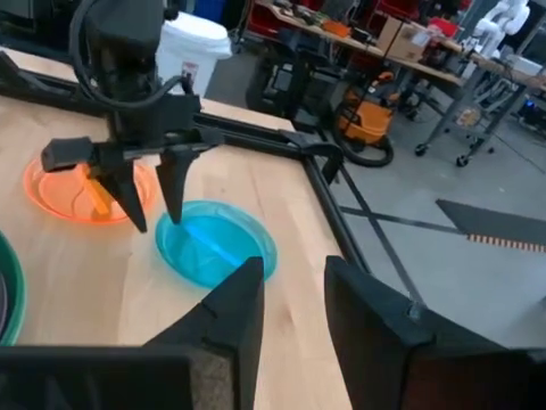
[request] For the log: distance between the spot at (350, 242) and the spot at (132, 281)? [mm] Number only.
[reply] 314
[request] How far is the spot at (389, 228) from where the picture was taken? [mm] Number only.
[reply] 2318
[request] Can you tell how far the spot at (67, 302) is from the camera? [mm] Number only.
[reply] 335
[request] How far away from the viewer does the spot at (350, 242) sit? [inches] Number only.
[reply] 22
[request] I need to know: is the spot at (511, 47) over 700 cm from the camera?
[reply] no
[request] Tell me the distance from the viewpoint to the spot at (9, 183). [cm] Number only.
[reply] 42
